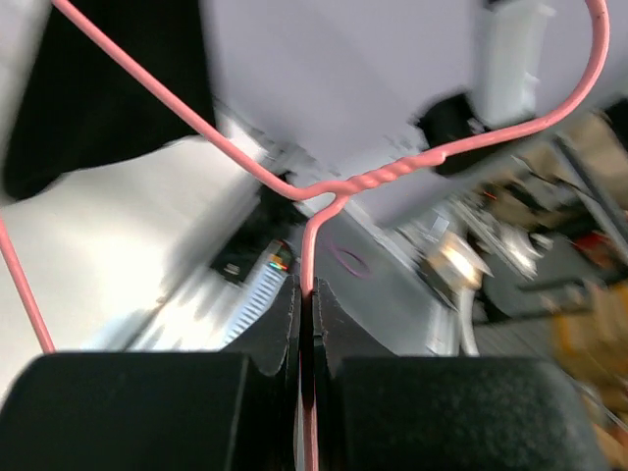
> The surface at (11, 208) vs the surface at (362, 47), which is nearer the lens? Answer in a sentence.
The surface at (11, 208) is closer to the camera.
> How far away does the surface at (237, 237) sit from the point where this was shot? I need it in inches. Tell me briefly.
Approximately 25.3in.
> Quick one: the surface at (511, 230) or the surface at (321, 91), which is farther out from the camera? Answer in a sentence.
The surface at (511, 230) is further.
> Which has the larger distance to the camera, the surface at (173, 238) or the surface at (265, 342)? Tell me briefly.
the surface at (173, 238)
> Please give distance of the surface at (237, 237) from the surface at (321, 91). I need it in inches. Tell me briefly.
Best guess: 14.3in.
